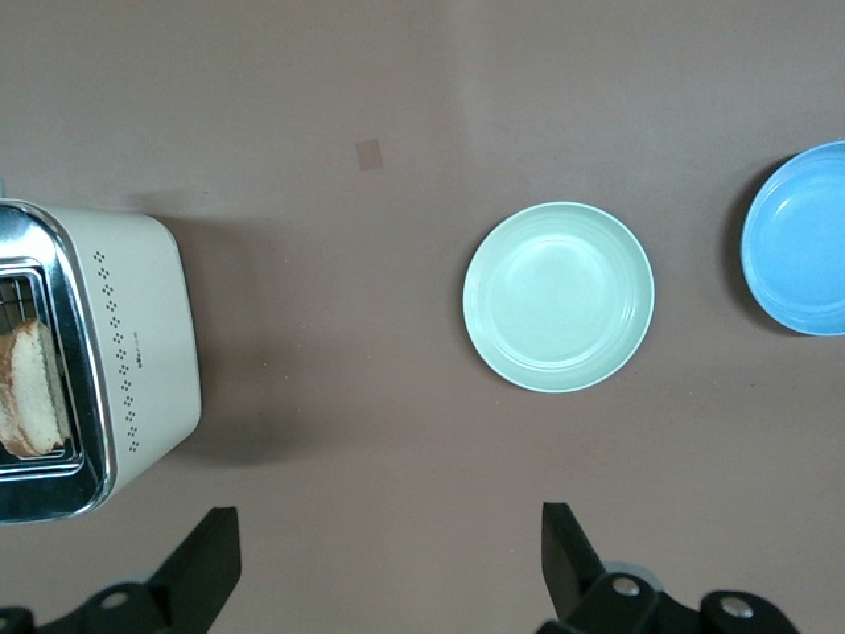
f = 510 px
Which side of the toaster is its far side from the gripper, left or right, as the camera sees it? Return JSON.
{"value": "left"}
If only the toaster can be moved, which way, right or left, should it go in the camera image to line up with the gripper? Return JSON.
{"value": "right"}
